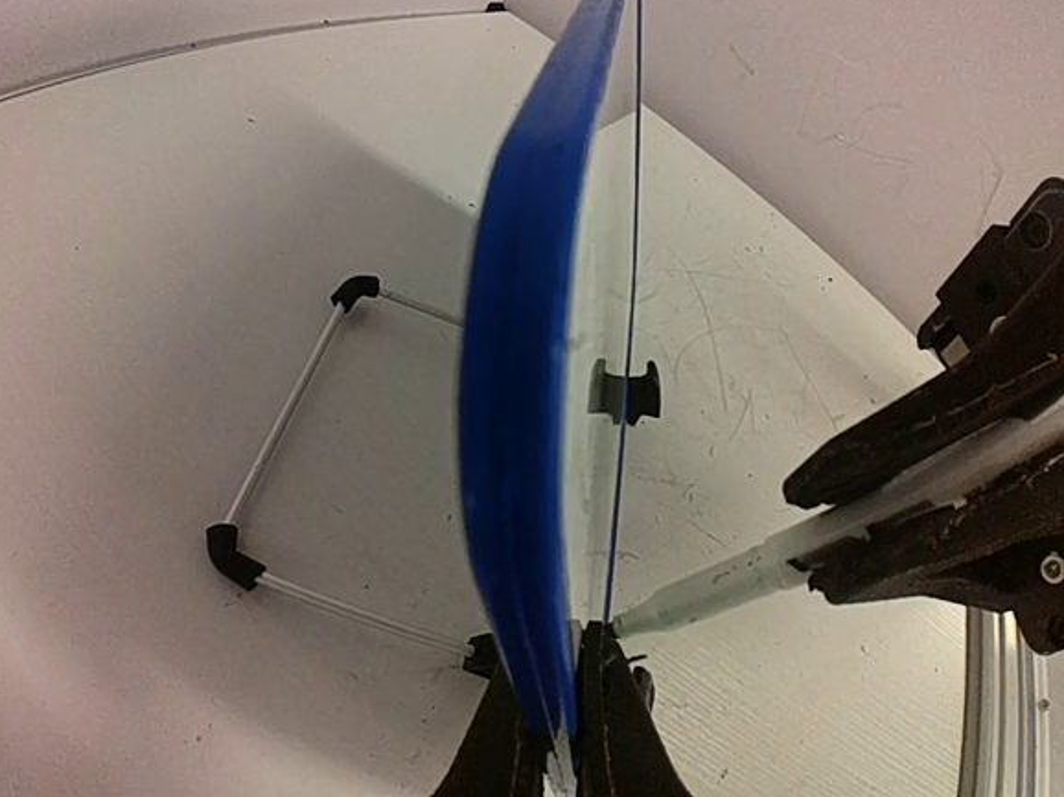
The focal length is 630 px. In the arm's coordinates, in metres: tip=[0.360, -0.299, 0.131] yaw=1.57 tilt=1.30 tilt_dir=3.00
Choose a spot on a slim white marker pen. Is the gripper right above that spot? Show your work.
Slim white marker pen: at (720, 591)
Going straight down, the gripper lands at: (389, 755)
Gap right in the picture ≈ 0.020 m
Gap up in the picture ≈ 0.009 m
Picture right, in the arm's axes = (cos(yaw), sin(yaw)) = (cos(1.57), sin(1.57)) = (0.001, 1.000)
Picture up, in the arm's axes = (-sin(yaw), cos(yaw)) = (-1.000, 0.001)
Move = gap right · picture right + gap up · picture up = 0.020 · (0.001, 1.000) + 0.009 · (-1.000, 0.001) = (-0.009, 0.020) m
Target = tip + move = (0.360, -0.299) + (-0.009, 0.020) = (0.351, -0.279) m
Distance to move = √((-0.009)² + 0.020²) = 0.022 m
Lined up (within 0.02 m)? 0.022 ≥ 0.02, so no
